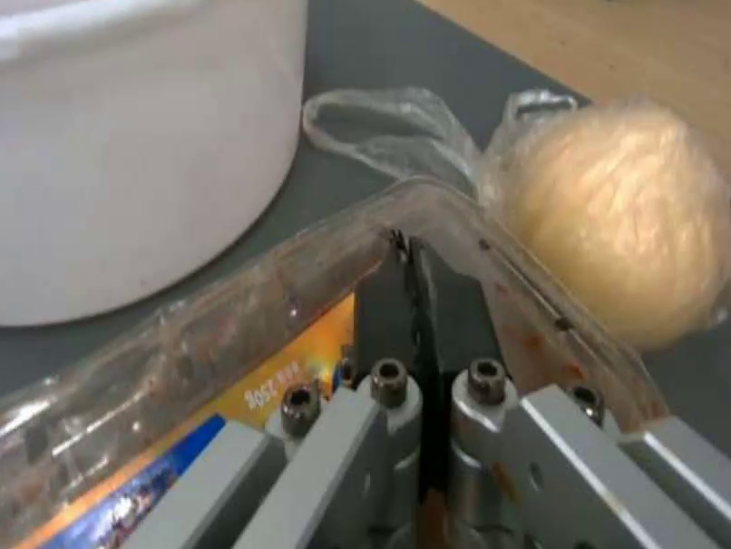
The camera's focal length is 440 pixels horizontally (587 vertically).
From where the picture was taken, point 469,305 is about 11 cm away.
Of the pair point 528,456 and point 198,297, the one farther out is point 198,297.
As far as I can tell, point 316,454 is 7 cm from the camera.
